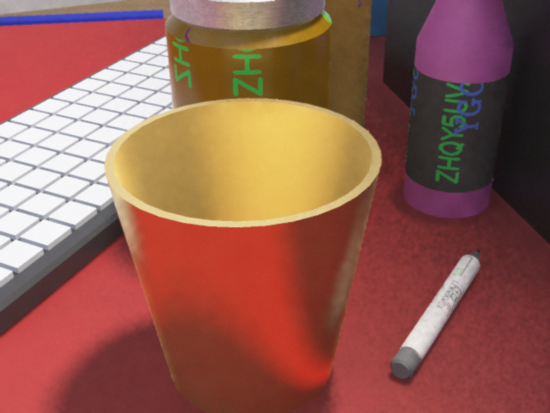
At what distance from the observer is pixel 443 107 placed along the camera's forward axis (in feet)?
1.17

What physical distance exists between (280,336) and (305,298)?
0.02 meters

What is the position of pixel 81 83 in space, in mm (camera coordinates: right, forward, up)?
(-129, 501, 81)

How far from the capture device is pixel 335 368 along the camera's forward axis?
0.959 feet

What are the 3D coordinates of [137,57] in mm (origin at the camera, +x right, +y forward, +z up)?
(-99, 543, 107)

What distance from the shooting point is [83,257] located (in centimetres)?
34.8

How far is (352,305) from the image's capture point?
0.33 meters

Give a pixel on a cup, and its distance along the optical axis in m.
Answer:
[246, 279], 0.225 m

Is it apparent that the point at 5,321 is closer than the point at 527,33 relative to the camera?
Yes

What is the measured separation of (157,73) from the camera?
52.0cm

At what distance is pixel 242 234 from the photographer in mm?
213

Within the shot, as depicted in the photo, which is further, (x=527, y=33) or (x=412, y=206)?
(x=412, y=206)

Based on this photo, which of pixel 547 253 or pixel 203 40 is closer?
pixel 203 40

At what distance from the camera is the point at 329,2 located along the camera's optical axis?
37.0cm

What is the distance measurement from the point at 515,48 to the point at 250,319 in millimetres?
213

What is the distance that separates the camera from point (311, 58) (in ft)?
1.03

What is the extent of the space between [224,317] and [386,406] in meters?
0.08

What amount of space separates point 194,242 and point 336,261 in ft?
0.15
